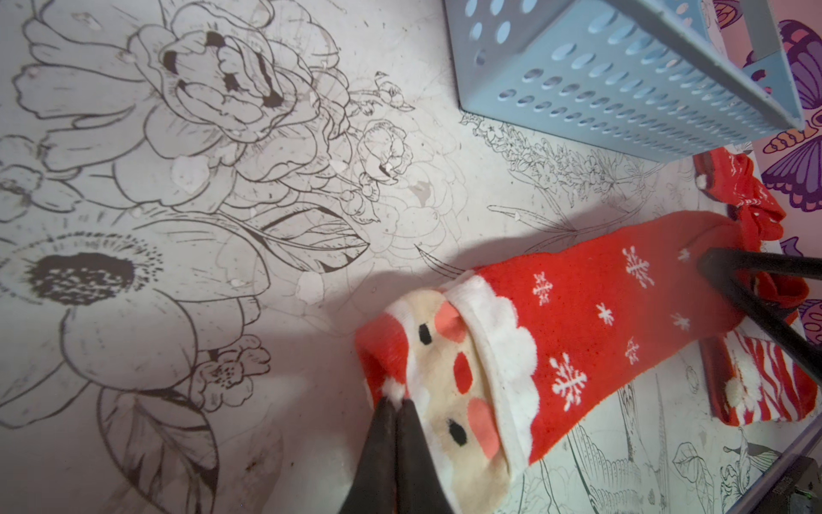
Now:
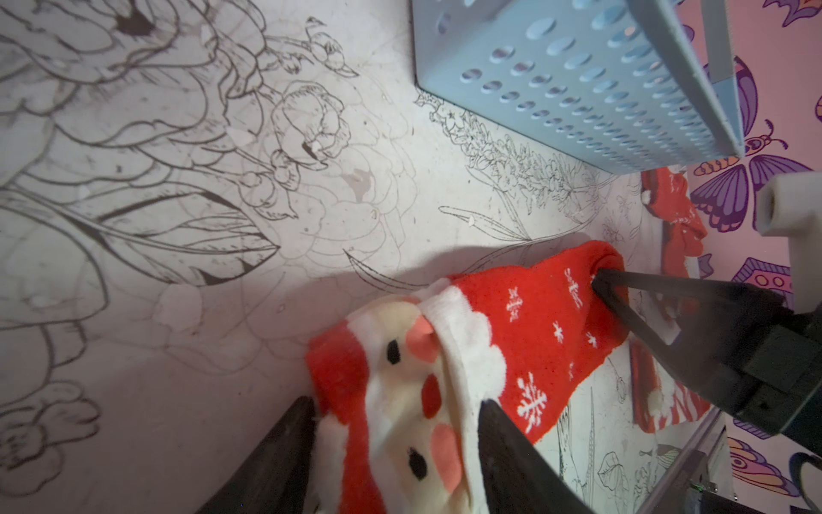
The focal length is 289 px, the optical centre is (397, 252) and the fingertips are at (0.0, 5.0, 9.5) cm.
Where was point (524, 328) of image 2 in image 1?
[557, 311]
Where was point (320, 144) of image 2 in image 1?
[391, 165]
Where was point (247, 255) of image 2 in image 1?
[348, 250]
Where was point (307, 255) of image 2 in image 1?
[388, 250]
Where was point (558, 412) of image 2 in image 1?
[605, 393]
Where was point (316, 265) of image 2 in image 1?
[396, 257]
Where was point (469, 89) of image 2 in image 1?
[506, 105]
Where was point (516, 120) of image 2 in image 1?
[551, 124]
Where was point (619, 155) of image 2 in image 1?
[660, 143]
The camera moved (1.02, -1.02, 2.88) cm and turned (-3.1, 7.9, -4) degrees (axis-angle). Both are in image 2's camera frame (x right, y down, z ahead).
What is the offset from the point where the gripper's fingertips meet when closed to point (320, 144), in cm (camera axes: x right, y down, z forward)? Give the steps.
In image 1: (391, 165)
Lens distortion: small
Without the rotation = (391, 165) rotated by (3.1, -7.9, 4) degrees = (357, 145)
Disparity in x = 357 - 320 = 37 px
Pixels from centre = 357 - 397 = -40 px
Depth = (focal length * move right - pixels from centre * move ahead) / disparity = (289 * 1.02 - (-40) * 2.88) / 37 = (294.78 - (-115.2)) / 37 = 409.98 / 37 = 11.1 cm
Right of the camera: about -2.9 cm
Down from the camera: about -3.9 cm
From the fingertips = (right, down, depth) - fingertips = (-2.9, -3.9, 11.1) - (0.0, 5.0, 9.5) = (-2.9, -8.9, 1.6) cm
If I closed now, would that point be between the fingertips? no
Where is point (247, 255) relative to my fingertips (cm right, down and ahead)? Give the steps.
In image 1: (348, 250)
Lens distortion: small
Without the rotation = (348, 250) rotated by (3.1, -7.9, 4) degrees = (306, 229)
Disparity in x = 306 - 247 = 59 px
Pixels from centre = 306 - 397 = -91 px
Depth = (focal length * move right - pixels from centre * move ahead) / disparity = (289 * 1.02 - (-91) * 2.88) / 59 = (294.78 - (-262.08)) / 59 = 556.86 / 59 = 9.4 cm
Right of the camera = (x - centre x) * depth / focal length = (247 - 397) * 9.4 / 289 = -4.9 cm
Down from the camera = (y - centre y) * depth / focal length = (255 - 252) * 9.4 / 289 = 0.1 cm
From the fingertips = (right, down, depth) - fingertips = (-4.9, 0.1, 9.4) - (0.0, 5.0, 9.5) = (-4.9, -4.9, -0.1) cm
If I closed now, would that point be between the fingertips? no
